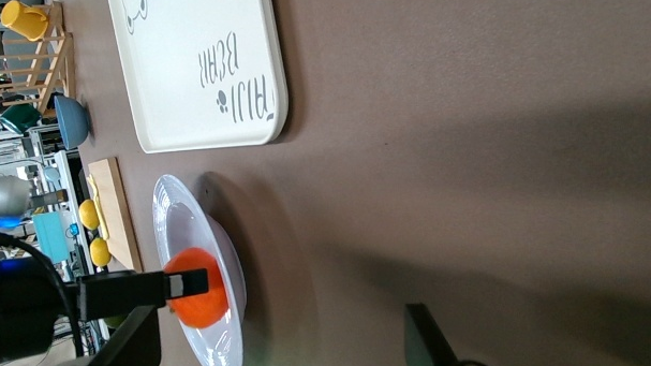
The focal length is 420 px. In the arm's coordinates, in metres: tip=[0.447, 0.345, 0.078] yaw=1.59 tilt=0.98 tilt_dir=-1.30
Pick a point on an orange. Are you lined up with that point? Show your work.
Orange: at (195, 311)
Spot straight below the gripper: (416, 249)
Gap right in the picture ≈ -0.192 m
Gap up in the picture ≈ -0.135 m
Picture right, in the arm's axes = (cos(yaw), sin(yaw)) = (cos(1.59), sin(1.59)) = (-0.019, 1.000)
Picture up, in the arm's axes = (-sin(yaw), cos(yaw)) = (-1.000, -0.019)
Move = gap right * picture right + gap up * picture up = -0.192 * (-0.019, 1.000) + (-0.135) * (-1.000, -0.019) = (0.139, -0.189) m
New position = tip + move = (0.447, 0.345) + (0.139, -0.189) = (0.586, 0.156) m
Length of the move = sqrt(0.139^2 + (-0.189)^2) = 0.235 m
Lined up (within 0.02 m)? 0.235 >= 0.02, so no
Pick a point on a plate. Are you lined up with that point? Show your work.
Plate: at (175, 211)
Spot straight below the gripper: (416, 249)
Gap right in the picture ≈ -0.303 m
Gap up in the picture ≈ -0.087 m, ignoring height (the point only appears above the landing spot because of the viewpoint)
Picture right, in the arm's axes = (cos(yaw), sin(yaw)) = (cos(1.59), sin(1.59)) = (-0.019, 1.000)
Picture up, in the arm's axes = (-sin(yaw), cos(yaw)) = (-1.000, -0.019)
Move = gap right * picture right + gap up * picture up = -0.303 * (-0.019, 1.000) + (-0.087) * (-1.000, -0.019) = (0.093, -0.301) m
New position = tip + move = (0.447, 0.345) + (0.093, -0.301) = (0.540, 0.044) m
Length of the move = sqrt(0.093^2 + (-0.301)^2) = 0.315 m
Lined up (within 0.02 m)? 0.315 >= 0.02, so no
